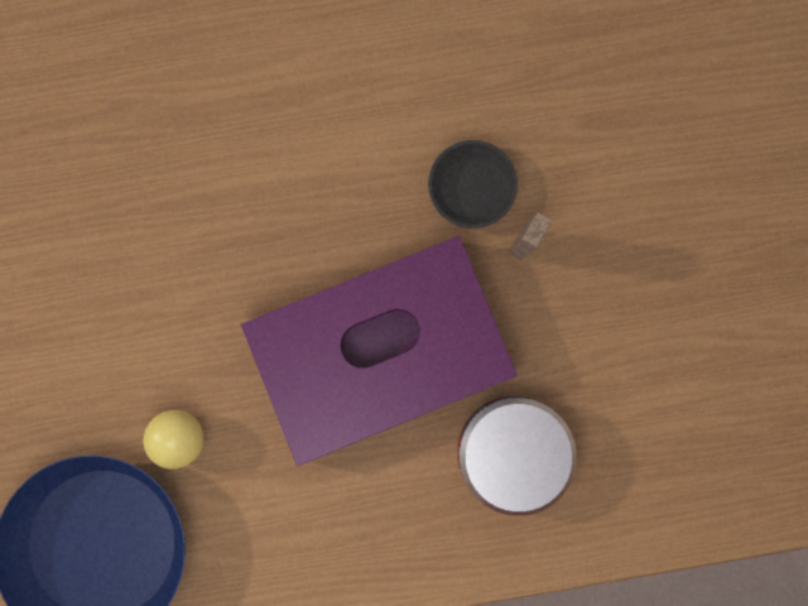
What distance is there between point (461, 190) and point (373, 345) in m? 0.138 m.
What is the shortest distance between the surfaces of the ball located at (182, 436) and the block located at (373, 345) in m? 0.058 m.
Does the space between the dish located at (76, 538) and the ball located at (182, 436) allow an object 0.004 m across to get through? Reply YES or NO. YES.
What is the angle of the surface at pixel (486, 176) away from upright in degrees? 90°.
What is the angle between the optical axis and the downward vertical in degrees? 3°.
